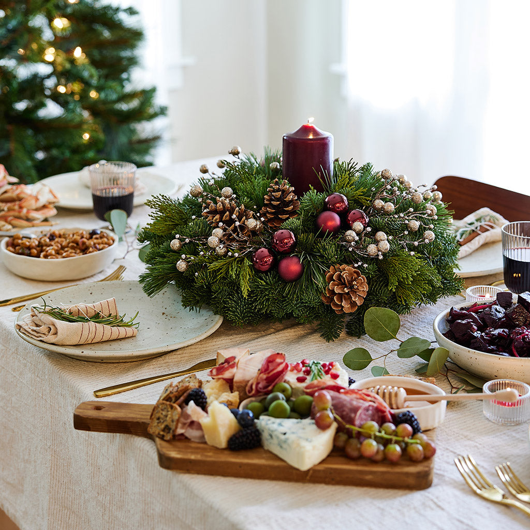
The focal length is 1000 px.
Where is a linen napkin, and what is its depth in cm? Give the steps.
Pixel: (74, 329)
Endpoints: (16, 327), (134, 327)
Size in the image = 134 - 16 = 118 px
Actual size ~ 15.0 cm
Distance = focal length * actual size / size in the image = 1000 * 15.0 / 118 = 127.1 cm
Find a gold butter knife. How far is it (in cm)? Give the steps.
Pixel: (153, 379)
Endpoints: (94, 395), (216, 362)
Size in the image = sqrt((216 - 94)**2 + (395 - 362)**2) = 126 px
Actual size ~ 15.2 cm
Distance = focal length * actual size / size in the image = 1000 * 15.2 / 126 = 120.6 cm
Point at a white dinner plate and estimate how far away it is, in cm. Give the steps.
Pixel: (150, 317)
Endpoints: (17, 319), (220, 324)
Size in the image = sqrt((220 - 17)**2 + (324 - 319)**2) = 203 px
Actual size ~ 27.4 cm
Distance = focal length * actual size / size in the image = 1000 * 27.4 / 203 = 135.0 cm
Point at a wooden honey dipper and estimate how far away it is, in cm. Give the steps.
Pixel: (401, 396)
Endpoints: (367, 389), (518, 396)
Size in the image = sqrt((518 - 367)**2 + (396 - 389)**2) = 151 px
Actual size ~ 16.7 cm
Distance = focal length * actual size / size in the image = 1000 * 16.7 / 151 = 110.6 cm
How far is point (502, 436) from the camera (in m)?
1.106
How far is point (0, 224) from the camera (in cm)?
168.5
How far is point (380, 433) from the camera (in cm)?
103.3
